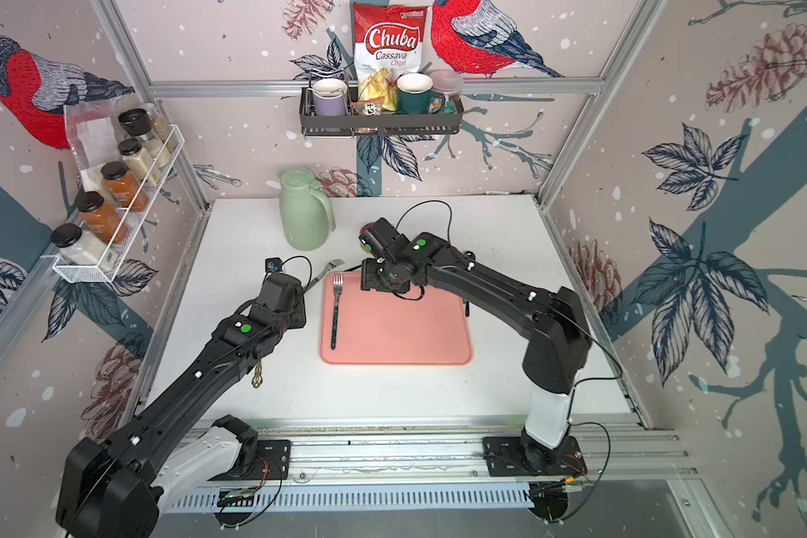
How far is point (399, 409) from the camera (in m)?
0.814
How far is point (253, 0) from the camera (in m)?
0.821
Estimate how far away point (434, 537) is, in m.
0.668
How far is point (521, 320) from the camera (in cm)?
49.5
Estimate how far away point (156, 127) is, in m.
0.858
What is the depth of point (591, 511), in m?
0.694
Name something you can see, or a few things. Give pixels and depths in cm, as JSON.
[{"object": "dark green mug", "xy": [415, 96], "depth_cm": 84.1}, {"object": "pink lidded plastic container", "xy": [450, 83], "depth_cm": 86.1}, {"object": "purple mug", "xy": [329, 95], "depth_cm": 81.0}, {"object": "white powder spice jar", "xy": [74, 245], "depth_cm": 60.7}, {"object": "beige spice jar", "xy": [137, 160], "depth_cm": 77.0}, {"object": "black lid spice jar", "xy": [136, 122], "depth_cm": 79.8}]
